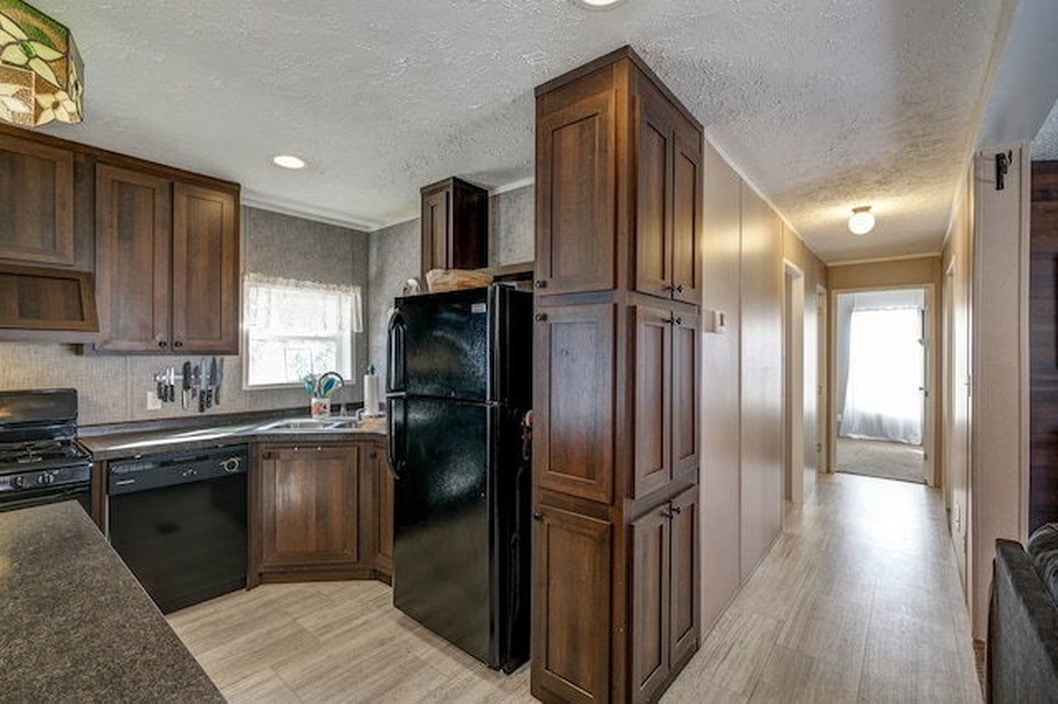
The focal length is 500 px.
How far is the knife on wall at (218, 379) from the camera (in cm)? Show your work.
Opposite edges: (218, 357), (216, 406)
Real size ≈ 32.2 cm
Size in pixels = √((218 − 216)² + (406 − 357)²) = 49 px
Distance = focal length × real size ÷ size in pixels = 500 × 32.2 ÷ 49 = 328.6 cm
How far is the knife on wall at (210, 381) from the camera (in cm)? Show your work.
Opposite edges: (209, 358), (211, 408)
Real size ≈ 32.6 cm
Size in pixels = √((211 − 209)² + (408 − 358)²) = 50 px
Distance = focal length × real size ÷ size in pixels = 500 × 32.6 ÷ 50 = 326.0 cm
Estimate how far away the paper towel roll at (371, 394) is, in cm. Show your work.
Opposite edges: (371, 373), (371, 416)
Real size ≈ 31.7 cm
Size in pixels = 416 − 373 = 43 px
Distance = focal length × real size ÷ size in pixels = 500 × 31.7 ÷ 43 = 368.6 cm
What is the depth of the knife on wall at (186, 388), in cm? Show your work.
Opposite edges: (187, 360), (186, 409)
Real size ≈ 30.7 cm
Size in pixels = √((187 − 186)² + (409 − 360)²) = 49 px
Distance = focal length × real size ÷ size in pixels = 500 × 30.7 ÷ 49 = 313.3 cm
